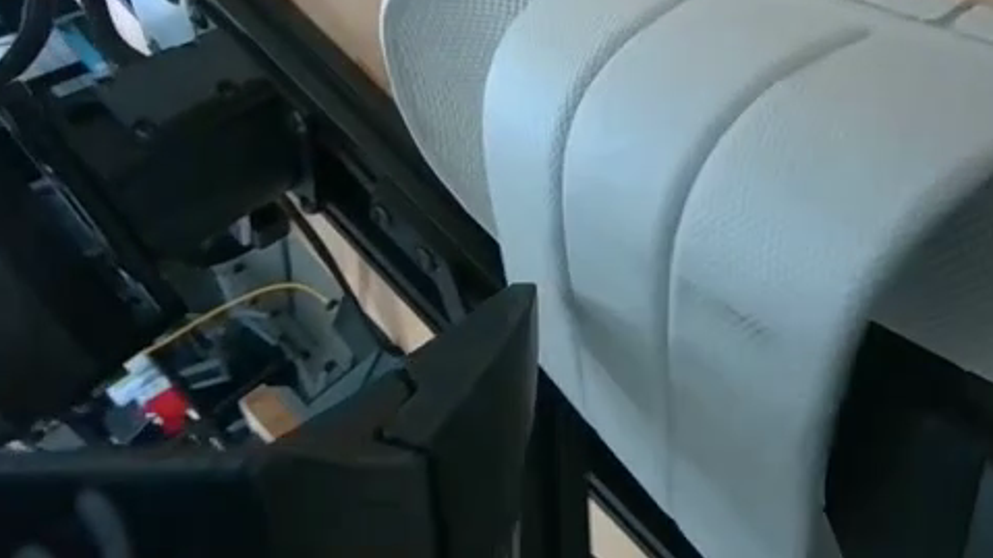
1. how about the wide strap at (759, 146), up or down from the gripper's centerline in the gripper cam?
To point right at the wide strap at (759, 146), the image-frame shift for the gripper is up.
